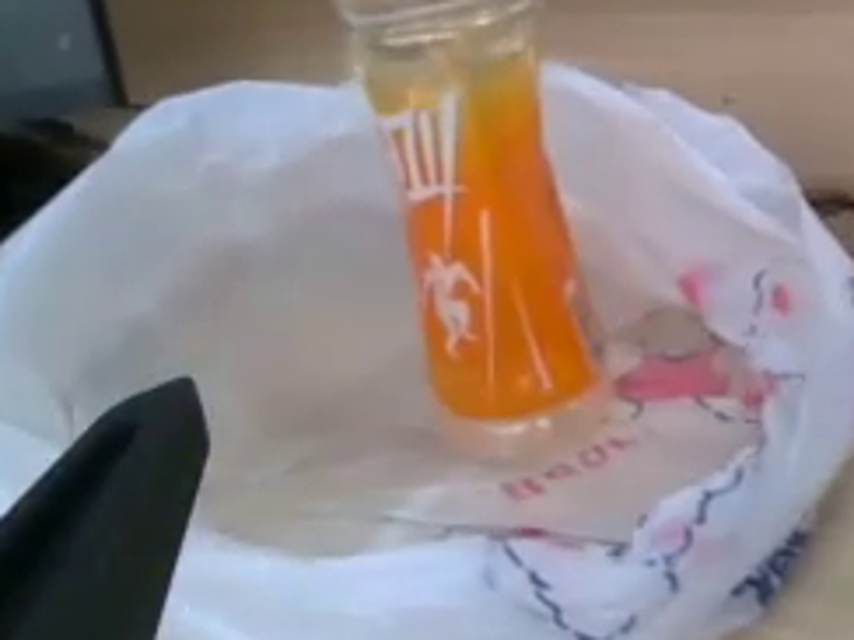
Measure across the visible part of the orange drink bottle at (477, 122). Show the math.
True size: about 5.3 cm
Opposite edges: (381, 137), (541, 113)
Size in pixels = sqrt((541 - 381)^2 + (137 - 113)^2) = 162 px
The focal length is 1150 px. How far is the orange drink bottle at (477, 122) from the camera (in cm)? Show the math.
Depth = focal length * true size / size in pixels = 1150 * 5.3 / 162 = 37.6 cm
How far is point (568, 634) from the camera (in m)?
0.299
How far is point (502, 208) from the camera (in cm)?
38.3
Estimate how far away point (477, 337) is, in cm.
40.3
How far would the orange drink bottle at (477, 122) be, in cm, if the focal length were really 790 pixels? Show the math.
Depth = focal length * true size / size in pixels = 790 * 5.3 / 162 = 25.8 cm
